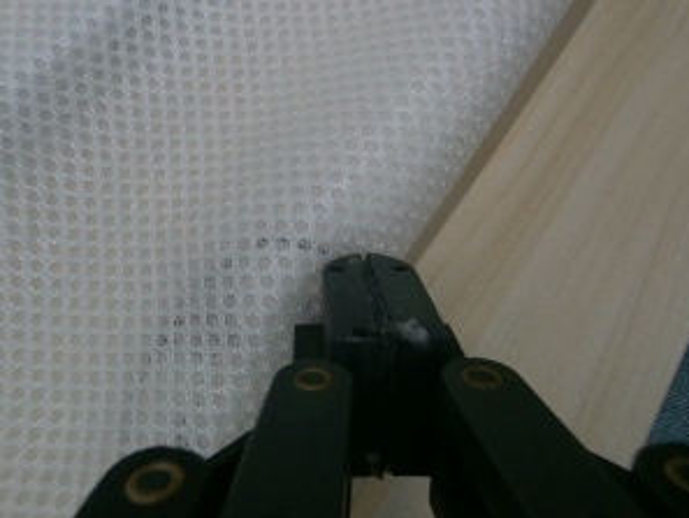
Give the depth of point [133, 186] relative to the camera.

5.3 in.

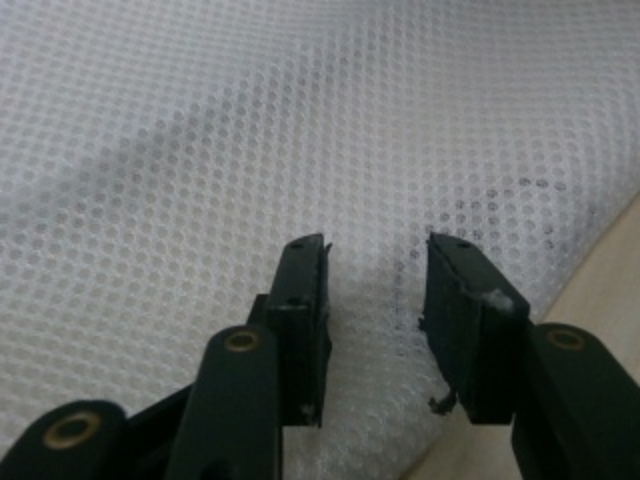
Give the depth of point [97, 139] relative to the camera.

6.1 in.

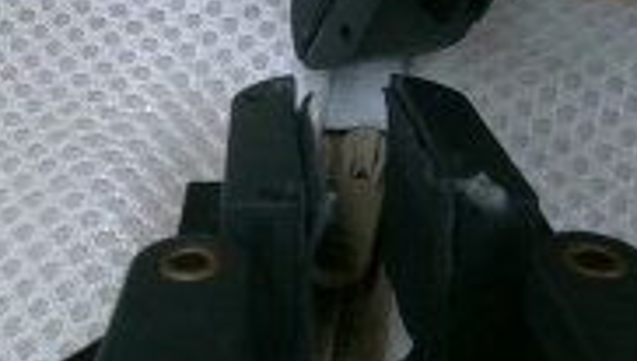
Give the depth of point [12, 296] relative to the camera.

4.2 in.

